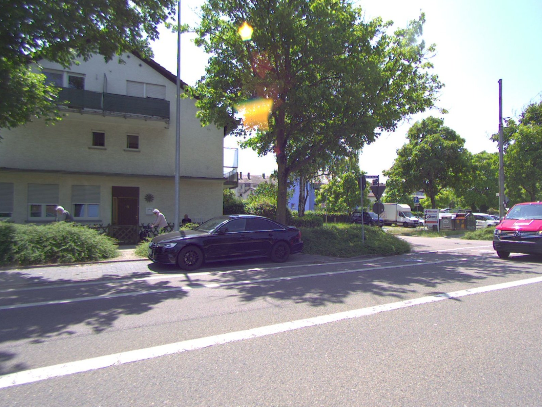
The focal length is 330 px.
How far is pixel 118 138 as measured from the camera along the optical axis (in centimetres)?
1780

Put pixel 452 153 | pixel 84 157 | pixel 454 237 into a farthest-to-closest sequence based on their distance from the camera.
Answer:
pixel 452 153 → pixel 454 237 → pixel 84 157

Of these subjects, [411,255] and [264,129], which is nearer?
[411,255]

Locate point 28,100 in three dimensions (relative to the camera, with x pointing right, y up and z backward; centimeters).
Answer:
(-677, 278, -970)

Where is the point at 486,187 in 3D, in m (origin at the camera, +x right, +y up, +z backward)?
(40.44, 2.83, -60.80)

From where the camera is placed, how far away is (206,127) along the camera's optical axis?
19.4 meters

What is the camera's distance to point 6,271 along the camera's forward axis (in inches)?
331

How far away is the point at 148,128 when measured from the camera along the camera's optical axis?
18273 mm

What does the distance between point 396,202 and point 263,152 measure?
111 ft

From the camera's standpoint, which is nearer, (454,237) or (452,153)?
(454,237)

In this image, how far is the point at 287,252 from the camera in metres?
12.1

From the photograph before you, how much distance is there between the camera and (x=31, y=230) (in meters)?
10.00

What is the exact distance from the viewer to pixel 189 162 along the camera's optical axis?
19.0 metres

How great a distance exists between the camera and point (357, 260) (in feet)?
34.4

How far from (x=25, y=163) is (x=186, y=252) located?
12.1 metres

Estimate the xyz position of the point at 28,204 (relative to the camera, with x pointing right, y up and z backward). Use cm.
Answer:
(-1161, -6, -1653)

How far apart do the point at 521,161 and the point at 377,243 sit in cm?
1955

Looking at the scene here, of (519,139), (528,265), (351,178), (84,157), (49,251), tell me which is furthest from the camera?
(351,178)

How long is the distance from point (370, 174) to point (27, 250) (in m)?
14.2

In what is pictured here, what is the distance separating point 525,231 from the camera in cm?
1068

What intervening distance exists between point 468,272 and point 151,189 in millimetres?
15478

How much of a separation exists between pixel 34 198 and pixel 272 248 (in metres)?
13.0

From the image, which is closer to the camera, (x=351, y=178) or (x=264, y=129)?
(x=264, y=129)
